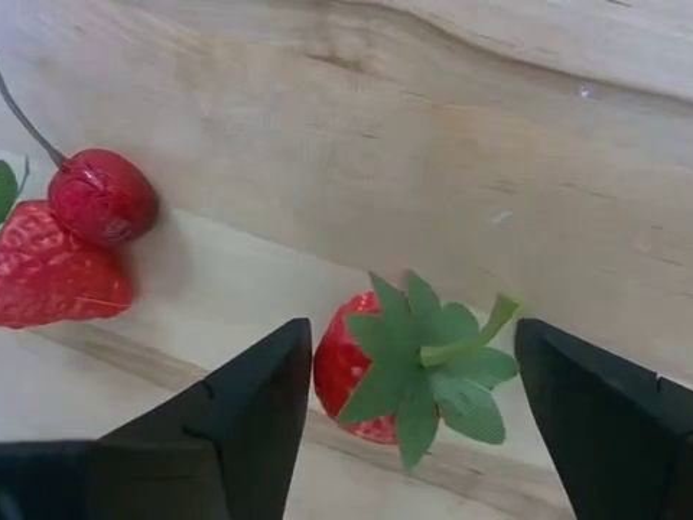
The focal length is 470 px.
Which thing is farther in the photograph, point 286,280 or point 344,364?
point 286,280

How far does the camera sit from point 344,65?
3.89 inches

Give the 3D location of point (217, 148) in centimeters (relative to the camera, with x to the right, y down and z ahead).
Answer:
(-3.0, -2.6, 11.3)

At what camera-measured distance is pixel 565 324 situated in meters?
0.10

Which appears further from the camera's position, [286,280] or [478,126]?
[286,280]

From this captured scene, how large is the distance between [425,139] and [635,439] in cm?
6.7

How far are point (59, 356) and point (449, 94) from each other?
13.8 centimetres

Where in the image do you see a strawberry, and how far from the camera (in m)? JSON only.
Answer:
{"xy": [355, 367], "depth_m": 0.092}

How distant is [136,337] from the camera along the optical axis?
5.49 inches

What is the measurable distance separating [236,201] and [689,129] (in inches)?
3.84

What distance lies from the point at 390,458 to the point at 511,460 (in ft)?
0.10

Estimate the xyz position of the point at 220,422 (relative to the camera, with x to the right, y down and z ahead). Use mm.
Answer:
(-16, 21, 63)

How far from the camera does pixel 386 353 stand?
0.09m

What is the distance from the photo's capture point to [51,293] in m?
0.11

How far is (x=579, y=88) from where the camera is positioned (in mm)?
87

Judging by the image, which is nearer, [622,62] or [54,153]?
[622,62]

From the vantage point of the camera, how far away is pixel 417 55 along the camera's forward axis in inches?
3.69

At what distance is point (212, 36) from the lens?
10.5 cm
